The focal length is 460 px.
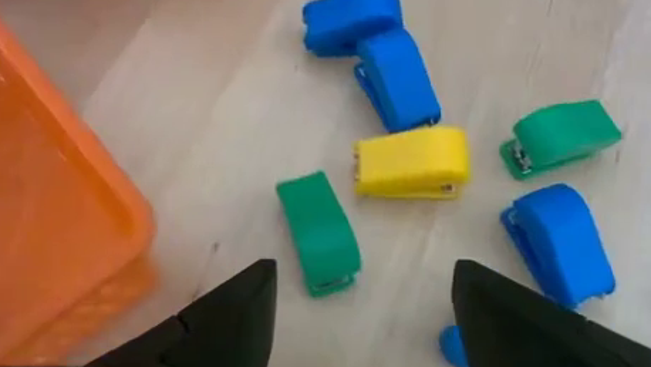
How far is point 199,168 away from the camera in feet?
0.568

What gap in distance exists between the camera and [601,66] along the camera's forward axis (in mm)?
201

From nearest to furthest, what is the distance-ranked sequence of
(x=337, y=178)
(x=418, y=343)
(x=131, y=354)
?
(x=131, y=354) < (x=418, y=343) < (x=337, y=178)

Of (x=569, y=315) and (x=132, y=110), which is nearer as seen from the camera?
(x=569, y=315)

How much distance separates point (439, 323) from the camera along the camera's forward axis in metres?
0.154

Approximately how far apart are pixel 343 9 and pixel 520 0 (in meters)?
0.092

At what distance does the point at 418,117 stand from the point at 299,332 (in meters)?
0.086

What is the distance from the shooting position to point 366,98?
7.45 inches

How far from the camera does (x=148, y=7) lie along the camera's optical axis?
20.3 cm

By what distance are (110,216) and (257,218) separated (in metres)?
0.052

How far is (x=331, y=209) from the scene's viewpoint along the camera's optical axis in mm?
153

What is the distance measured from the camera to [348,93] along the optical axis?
0.624ft

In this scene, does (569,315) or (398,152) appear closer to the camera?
(569,315)

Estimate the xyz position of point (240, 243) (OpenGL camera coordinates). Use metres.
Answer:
(-0.030, -0.021, -0.162)

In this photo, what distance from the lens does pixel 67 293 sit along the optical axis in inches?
3.86

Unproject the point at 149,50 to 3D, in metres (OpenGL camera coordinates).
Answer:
(-0.074, 0.056, -0.194)

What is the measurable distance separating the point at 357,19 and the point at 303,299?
0.106 meters

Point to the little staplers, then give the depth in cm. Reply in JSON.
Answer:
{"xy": [411, 164], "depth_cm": 15.6}
